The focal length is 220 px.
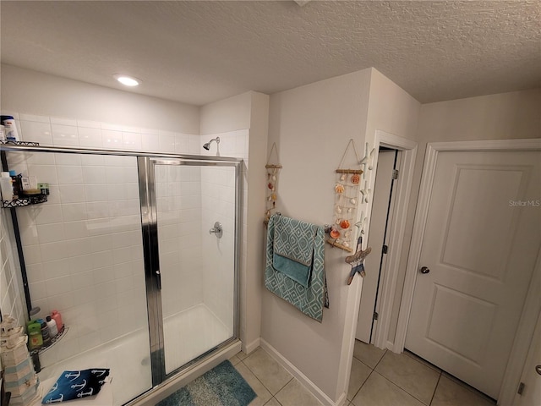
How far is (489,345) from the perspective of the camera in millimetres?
1690

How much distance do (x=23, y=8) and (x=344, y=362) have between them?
248 centimetres

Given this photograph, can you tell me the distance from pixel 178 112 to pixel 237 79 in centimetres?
99

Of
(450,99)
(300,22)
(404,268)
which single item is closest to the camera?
(300,22)

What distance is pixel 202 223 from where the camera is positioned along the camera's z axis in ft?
7.76

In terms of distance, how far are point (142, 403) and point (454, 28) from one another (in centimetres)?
270

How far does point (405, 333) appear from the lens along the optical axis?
209 centimetres

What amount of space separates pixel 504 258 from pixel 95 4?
267 cm

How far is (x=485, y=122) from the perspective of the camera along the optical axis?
1574 mm

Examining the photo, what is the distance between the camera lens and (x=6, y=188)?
1305 mm

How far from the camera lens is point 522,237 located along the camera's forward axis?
4.94ft

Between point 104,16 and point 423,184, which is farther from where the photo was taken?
point 423,184

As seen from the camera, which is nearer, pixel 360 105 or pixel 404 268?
pixel 360 105

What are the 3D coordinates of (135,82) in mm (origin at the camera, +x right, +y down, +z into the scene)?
(-978, -874, 1607)

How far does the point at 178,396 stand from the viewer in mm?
1670

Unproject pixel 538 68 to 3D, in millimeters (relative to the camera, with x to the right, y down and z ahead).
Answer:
(1392, -695, 1149)

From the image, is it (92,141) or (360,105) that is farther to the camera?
(92,141)

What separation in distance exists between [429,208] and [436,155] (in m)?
0.44

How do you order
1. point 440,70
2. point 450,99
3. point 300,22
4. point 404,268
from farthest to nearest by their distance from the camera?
1. point 404,268
2. point 450,99
3. point 440,70
4. point 300,22

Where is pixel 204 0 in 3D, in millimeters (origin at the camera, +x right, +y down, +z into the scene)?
(-228, -696, 762)

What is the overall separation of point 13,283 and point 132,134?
4.33 ft

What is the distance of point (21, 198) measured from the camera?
1406mm

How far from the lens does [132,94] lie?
191 cm
